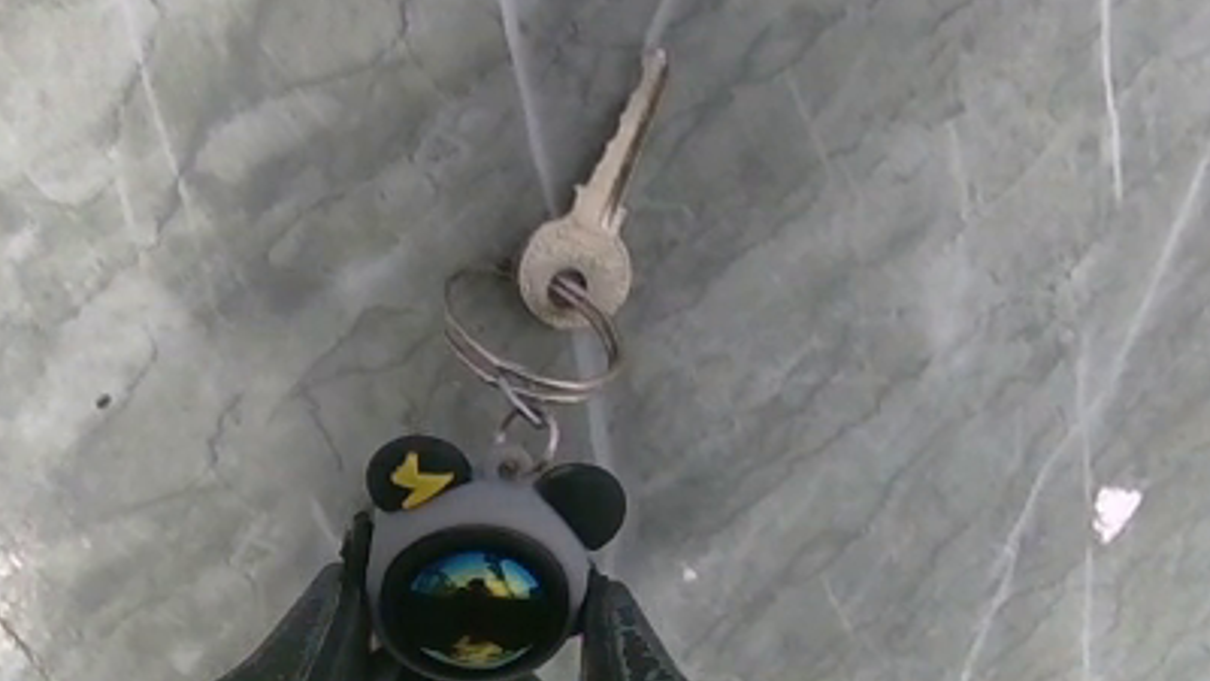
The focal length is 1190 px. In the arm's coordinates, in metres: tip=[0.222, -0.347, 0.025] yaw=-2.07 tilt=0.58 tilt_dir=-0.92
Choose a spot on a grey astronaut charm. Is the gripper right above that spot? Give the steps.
Grey astronaut charm: pixel (476, 561)
Spot straight below the gripper: (490, 602)
Error right in the picture ≈ -0.004 m
Error up in the picture ≈ 0.014 m
Picture right, in the arm's axes = (cos(yaw), sin(yaw)) = (cos(-2.07), sin(-2.07)) = (-0.479, -0.878)
Picture up, in the arm's axes = (-sin(yaw), cos(yaw)) = (0.878, -0.479)
Move = error right × picture right + error up × picture up = -0.004 × (-0.479, -0.878) + 0.014 × (0.878, -0.479) = (0.014, -0.003) m
Target = tip + move = (0.222, -0.347) + (0.014, -0.003) = (0.236, -0.350) m
Distance to move = √(0.014² + (-0.003)²) = 0.014 m
Lined up (within 0.02 m)? 0.014 < 0.02, so yes
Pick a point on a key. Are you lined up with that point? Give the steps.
Key: pixel (579, 243)
Spot straight below the gripper: (490, 602)
Error right in the picture ≈ 0.013 m
Error up in the picture ≈ 0.043 m
Picture right, in the arm's axes = (cos(yaw), sin(yaw)) = (cos(-2.07), sin(-2.07)) = (-0.479, -0.878)
Picture up, in the arm's axes = (-sin(yaw), cos(yaw)) = (0.878, -0.479)
Move = error right × picture right + error up × picture up = 0.013 × (-0.479, -0.878) + 0.043 × (0.878, -0.479) = (0.032, -0.032) m
Target = tip + move = (0.222, -0.347) + (0.032, -0.032) = (0.254, -0.379) m
Distance to move = √(0.032² + (-0.032)²) = 0.045 m
Lined up (within 0.02 m)? 0.045 ≥ 0.02, so no
